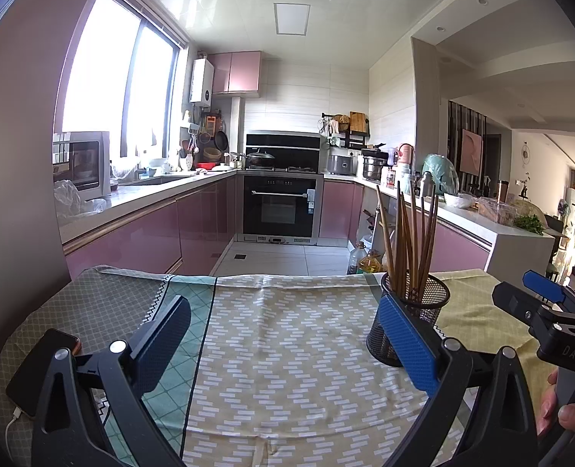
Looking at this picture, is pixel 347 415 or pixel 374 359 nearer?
pixel 347 415

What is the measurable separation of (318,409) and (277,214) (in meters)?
2.336

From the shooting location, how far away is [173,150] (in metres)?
2.045

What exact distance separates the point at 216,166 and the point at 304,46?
1694mm

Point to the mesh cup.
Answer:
(423, 310)

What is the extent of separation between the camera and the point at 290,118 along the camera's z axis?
266.2 cm

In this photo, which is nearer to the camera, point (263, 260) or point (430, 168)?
point (430, 168)

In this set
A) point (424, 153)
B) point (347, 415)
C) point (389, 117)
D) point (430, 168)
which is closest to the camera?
point (347, 415)

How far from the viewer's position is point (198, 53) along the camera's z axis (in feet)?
6.334

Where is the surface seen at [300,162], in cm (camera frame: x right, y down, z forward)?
(15.4, -83.3, 267.0)

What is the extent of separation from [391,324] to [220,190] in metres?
1.879

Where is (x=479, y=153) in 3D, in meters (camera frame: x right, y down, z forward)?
(3.178, -1.289, 2.730)

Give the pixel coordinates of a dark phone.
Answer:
[42, 367]

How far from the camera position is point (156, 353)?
0.070 meters

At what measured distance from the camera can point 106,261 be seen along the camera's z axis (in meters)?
0.531

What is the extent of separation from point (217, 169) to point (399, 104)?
1892 millimetres

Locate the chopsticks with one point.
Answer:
(408, 234)

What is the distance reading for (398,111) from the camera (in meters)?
1.826

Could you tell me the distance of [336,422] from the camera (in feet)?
0.547

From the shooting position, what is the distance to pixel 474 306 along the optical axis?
0.329 metres
